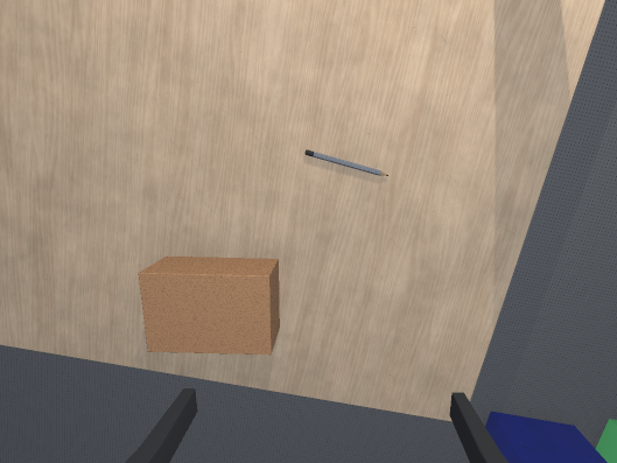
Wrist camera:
Is the box at (x=211, y=304) in excess of 0.84 m from the lens? (Y/N)
N
Pixel (x=12, y=374) and the pencil at (x=344, y=162): which is further from the camera?
My answer is pixel (x=12, y=374).
Give the depth of pixel (x=332, y=177) relative to the camera.
Maybe 0.496 m.
How far is pixel (x=598, y=321) from me, looking through this camera?
Somewhere near 1.359 m.
Pixel (x=142, y=299) or pixel (x=563, y=276), farther from camera?
Pixel (x=563, y=276) is more distant.
I'd like the distance from the camera to pixel (x=348, y=214).
It's roughly 0.505 m from the lens.
Tell me if pixel (x=294, y=126) is nearer to the camera than 1 m. (Y/N)
Y
How far is the pencil at (x=344, y=162) to pixel (x=142, y=299)?
~0.333 m
